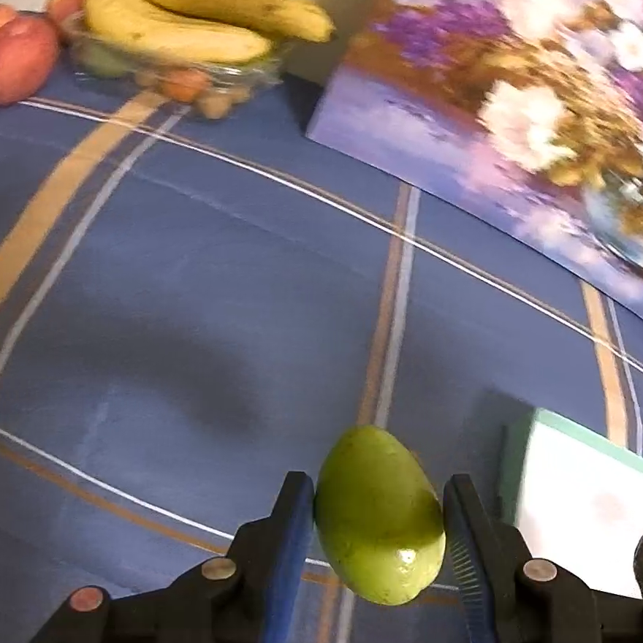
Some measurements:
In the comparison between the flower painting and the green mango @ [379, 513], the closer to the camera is the green mango.
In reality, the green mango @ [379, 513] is 1.3 in wide.
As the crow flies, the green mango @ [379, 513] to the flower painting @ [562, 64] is 13.1 in.
